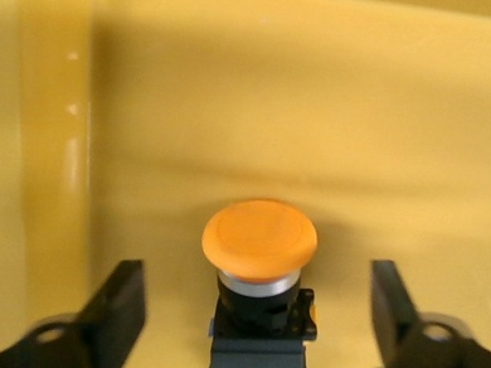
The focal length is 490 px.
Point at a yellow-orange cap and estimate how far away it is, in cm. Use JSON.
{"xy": [261, 245], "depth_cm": 15.8}
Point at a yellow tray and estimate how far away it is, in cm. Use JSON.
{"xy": [38, 63], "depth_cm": 14.3}
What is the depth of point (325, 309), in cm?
20.0
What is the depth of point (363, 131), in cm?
17.6
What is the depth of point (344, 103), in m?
0.173
